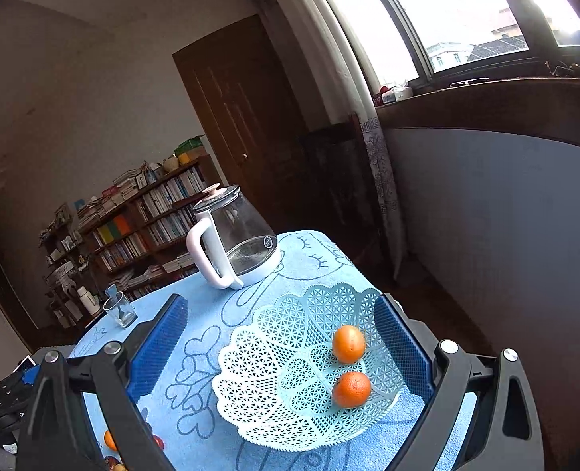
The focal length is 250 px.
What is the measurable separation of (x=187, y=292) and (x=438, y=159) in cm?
85.9

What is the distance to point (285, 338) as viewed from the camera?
1.009 feet

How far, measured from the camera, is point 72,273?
163.8 cm

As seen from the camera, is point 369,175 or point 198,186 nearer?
point 369,175

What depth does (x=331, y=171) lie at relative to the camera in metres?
1.377

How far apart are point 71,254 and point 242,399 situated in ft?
10.484

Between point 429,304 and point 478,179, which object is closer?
point 478,179

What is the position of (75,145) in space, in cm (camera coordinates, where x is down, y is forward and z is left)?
(-94.5, 171.8, 226.2)

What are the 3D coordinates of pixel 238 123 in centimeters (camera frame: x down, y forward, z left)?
(-91.1, 182.1, 40.9)

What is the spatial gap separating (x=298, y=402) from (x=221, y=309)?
26.5 cm

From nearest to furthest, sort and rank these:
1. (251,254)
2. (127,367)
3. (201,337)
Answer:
(127,367), (201,337), (251,254)

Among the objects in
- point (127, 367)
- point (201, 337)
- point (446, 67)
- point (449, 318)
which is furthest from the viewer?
point (449, 318)

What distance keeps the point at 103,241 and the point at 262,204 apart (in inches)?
67.77

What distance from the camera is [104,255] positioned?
205.0 cm

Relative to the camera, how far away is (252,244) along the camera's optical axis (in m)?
0.489

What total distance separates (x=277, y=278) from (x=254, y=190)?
1.664 m

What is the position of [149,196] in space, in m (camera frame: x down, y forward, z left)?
(-0.332, 1.851, 1.209)

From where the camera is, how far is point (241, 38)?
4.968 ft

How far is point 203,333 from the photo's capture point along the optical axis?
38.9 centimetres

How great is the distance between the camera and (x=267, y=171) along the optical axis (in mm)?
1985

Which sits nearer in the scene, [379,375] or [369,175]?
[379,375]

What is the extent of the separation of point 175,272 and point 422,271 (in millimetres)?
1950

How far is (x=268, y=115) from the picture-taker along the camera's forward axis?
1.802m
